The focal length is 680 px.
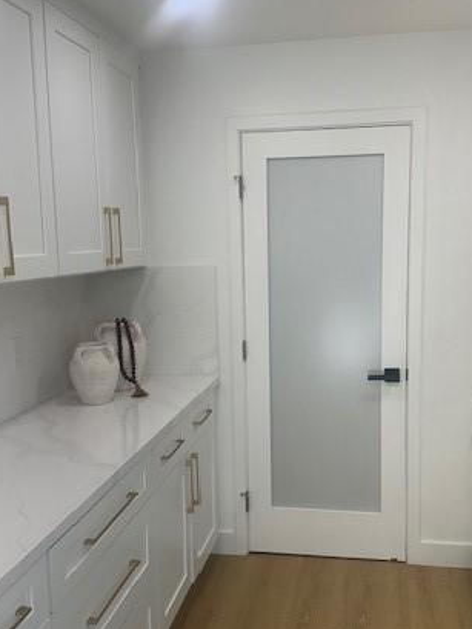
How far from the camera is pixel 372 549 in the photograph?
3241 millimetres

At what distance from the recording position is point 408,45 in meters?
2.95

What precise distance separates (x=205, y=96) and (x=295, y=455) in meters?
1.75

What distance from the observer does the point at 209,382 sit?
125 inches

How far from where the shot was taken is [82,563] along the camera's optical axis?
1775 millimetres

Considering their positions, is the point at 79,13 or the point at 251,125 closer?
the point at 79,13

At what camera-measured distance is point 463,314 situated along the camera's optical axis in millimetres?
3025

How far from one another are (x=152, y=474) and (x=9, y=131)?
3.92 feet

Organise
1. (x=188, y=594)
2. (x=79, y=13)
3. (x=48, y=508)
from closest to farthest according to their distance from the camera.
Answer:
1. (x=48, y=508)
2. (x=79, y=13)
3. (x=188, y=594)

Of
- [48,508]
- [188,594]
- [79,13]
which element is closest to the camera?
[48,508]

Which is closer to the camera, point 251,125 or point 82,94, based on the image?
point 82,94

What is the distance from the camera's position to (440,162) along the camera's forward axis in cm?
297

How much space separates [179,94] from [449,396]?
1.87 m

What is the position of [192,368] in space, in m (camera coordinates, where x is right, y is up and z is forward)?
(-0.21, -0.26, 3.32)

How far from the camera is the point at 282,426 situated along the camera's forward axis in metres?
3.28

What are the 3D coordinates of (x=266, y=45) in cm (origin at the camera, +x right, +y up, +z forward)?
(14, 121, 308)

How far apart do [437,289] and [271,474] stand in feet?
3.91

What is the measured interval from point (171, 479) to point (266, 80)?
1806mm

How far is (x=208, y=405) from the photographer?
317 centimetres

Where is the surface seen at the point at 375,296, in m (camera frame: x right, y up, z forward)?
(0.65, 0.08, 3.12)

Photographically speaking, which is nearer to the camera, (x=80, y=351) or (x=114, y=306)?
(x=80, y=351)

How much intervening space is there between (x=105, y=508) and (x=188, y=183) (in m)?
1.75

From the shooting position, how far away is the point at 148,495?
230 cm
